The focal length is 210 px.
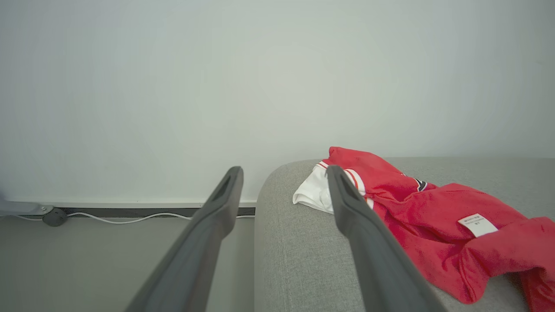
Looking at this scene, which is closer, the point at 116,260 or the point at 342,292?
the point at 342,292

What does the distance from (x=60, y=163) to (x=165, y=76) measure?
40.1 cm

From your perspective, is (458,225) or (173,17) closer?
(458,225)

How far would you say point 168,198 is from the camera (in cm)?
64.5

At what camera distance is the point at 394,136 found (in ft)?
1.928

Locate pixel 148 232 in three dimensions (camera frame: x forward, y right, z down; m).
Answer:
(0.614, -0.376, 0.225)

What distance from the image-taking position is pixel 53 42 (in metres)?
0.413

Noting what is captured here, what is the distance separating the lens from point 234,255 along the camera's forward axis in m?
0.571

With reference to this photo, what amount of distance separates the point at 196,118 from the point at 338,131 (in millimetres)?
364

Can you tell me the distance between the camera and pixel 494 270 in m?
0.187

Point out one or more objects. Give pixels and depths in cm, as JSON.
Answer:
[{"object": "grey seat", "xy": [298, 251], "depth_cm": 25.6}]

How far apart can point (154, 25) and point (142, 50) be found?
0.058m

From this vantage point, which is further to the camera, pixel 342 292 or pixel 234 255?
pixel 234 255

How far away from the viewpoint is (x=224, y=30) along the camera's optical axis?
43.0 cm

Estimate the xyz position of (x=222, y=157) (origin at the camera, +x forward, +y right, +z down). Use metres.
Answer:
(0.585, -0.150, 0.006)

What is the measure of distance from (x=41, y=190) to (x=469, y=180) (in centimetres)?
104.9

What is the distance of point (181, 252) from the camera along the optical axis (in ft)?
0.214

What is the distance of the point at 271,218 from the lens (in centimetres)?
32.7
